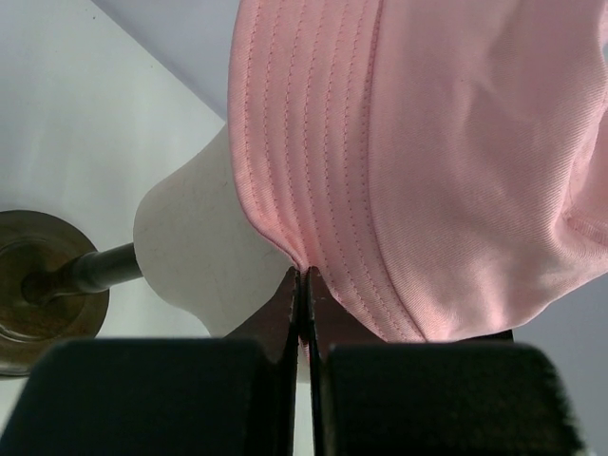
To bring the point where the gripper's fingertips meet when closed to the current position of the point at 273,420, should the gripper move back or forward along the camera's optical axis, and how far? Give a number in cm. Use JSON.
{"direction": "back", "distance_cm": 9.2}

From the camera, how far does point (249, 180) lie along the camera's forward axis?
14.5cm

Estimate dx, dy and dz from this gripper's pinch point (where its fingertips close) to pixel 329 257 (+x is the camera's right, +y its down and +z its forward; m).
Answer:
(0.011, -0.006, 0.006)

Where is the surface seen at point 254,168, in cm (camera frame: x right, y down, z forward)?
(-2.1, -2.5, 14.6)

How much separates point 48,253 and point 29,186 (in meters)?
0.075

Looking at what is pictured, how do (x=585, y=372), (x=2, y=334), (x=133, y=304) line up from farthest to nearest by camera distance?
(x=585, y=372) → (x=133, y=304) → (x=2, y=334)

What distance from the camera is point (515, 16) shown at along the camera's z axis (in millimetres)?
152

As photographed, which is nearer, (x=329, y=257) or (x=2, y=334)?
(x=329, y=257)

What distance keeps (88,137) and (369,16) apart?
438mm

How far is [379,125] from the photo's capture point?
149mm

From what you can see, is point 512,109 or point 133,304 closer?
point 512,109

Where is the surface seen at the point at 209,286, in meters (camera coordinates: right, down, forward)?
(-0.055, 0.031, 0.208)

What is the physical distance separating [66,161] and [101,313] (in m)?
0.182

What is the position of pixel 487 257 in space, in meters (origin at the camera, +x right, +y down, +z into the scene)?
(0.078, 0.012, 0.160)

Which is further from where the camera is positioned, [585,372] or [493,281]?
[585,372]

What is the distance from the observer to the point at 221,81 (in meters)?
0.693

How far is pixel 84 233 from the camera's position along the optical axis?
42.7cm

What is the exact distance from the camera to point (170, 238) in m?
0.226

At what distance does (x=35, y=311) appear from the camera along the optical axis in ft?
1.142

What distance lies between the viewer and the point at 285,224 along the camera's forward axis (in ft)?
0.497

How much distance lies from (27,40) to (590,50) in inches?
21.00

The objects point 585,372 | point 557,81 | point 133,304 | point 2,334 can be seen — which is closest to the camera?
point 557,81

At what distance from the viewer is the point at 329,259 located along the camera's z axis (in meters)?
0.155

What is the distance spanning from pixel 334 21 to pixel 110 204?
0.421 metres

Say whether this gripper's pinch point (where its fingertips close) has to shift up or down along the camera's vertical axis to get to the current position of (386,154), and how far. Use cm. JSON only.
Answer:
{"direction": "up", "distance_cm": 4.9}

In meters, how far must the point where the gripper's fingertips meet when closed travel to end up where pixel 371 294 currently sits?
0.032

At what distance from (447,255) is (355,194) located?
4.8 centimetres
